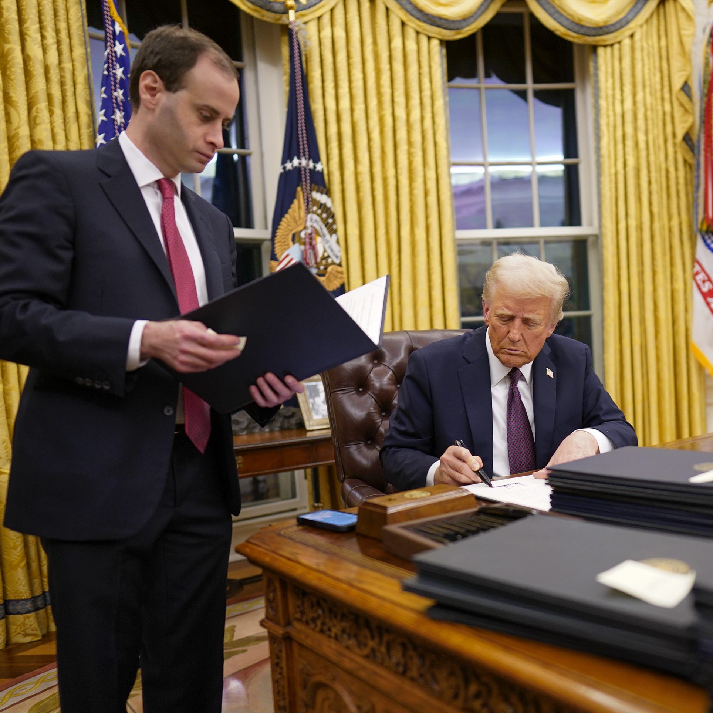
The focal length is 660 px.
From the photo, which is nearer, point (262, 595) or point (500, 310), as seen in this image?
point (500, 310)

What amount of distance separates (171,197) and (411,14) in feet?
8.77

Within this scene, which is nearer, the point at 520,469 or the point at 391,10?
the point at 520,469

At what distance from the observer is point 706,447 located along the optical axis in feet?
5.94

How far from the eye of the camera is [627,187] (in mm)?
3898

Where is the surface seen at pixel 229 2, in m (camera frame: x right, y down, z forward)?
(-0.68, -1.89, 3.52)

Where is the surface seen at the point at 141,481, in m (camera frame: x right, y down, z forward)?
(-0.40, 0.23, 1.23)

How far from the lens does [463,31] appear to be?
3586 mm

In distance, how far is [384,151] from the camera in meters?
3.53

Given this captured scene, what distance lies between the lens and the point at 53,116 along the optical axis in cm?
271

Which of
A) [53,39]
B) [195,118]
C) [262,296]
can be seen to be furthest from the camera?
[53,39]

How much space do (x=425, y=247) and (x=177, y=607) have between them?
2.56 metres

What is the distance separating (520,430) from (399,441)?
13.3 inches

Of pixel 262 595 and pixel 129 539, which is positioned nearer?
pixel 129 539

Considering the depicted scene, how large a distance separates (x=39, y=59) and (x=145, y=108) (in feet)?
5.64

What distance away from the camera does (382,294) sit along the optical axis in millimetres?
1250

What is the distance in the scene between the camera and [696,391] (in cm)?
393

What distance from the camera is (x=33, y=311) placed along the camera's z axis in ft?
3.67

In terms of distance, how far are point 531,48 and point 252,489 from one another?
315 cm

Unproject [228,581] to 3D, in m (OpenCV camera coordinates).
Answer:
(-0.61, 1.07, 3.15)

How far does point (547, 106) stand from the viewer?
4137mm

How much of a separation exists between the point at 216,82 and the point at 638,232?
3.29 meters

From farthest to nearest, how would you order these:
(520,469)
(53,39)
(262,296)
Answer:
(53,39) > (520,469) > (262,296)
